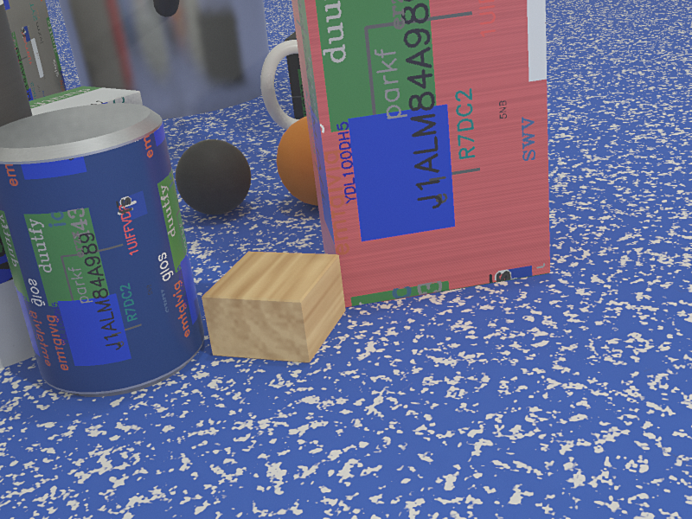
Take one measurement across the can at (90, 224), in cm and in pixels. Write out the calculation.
Actual span: about 12.4 cm
Opposite edges: (67, 108), (124, 393)
Span in the image = sqrt((124 - 67)^2 + (393 - 108)^2) = 291 px
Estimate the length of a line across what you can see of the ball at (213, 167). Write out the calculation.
Actual span: about 4.6 cm
Opposite edges: (213, 139), (213, 214)
Span in the image = 214 - 139 = 75 px
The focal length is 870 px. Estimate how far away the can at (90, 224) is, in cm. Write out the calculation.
Distance from the camera = focal length * actual span / span in the image = 870 * 12.4 / 291 = 37.1 cm
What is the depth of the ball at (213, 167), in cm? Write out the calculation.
Distance from the camera = focal length * actual span / span in the image = 870 * 4.6 / 75 = 53.4 cm
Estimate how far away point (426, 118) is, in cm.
39.1
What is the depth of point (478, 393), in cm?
34.1
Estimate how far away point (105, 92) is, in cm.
62.4
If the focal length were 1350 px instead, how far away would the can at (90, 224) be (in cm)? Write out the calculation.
Distance from the camera = focal length * actual span / span in the image = 1350 * 12.4 / 291 = 57.5 cm
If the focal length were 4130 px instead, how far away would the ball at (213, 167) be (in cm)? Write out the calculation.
Distance from the camera = focal length * actual span / span in the image = 4130 * 4.6 / 75 = 253.3 cm
